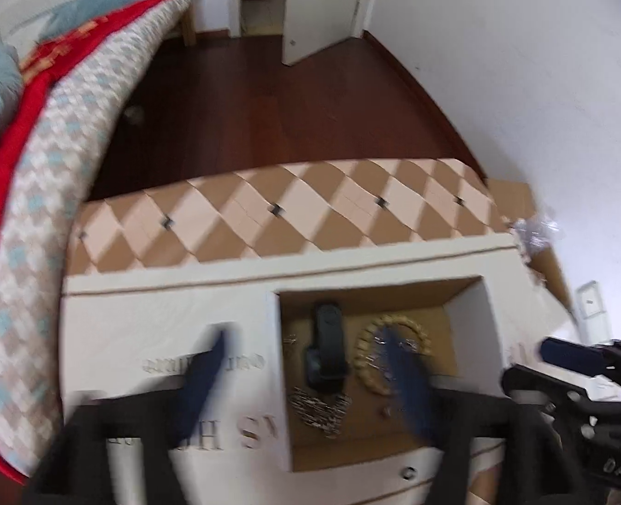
Operator: How far is the surface at [310, 86] from me, looking through this camera?
Robot: The surface at [310, 86] sits about 1.189 m away.
Operator: How far is the surface at [302, 268] from me, looking through this camera?
Robot: The surface at [302, 268] sits about 0.270 m away.
Operator: How far is the surface at [362, 68] from me, looking through this camera?
Robot: The surface at [362, 68] sits about 1.357 m away.
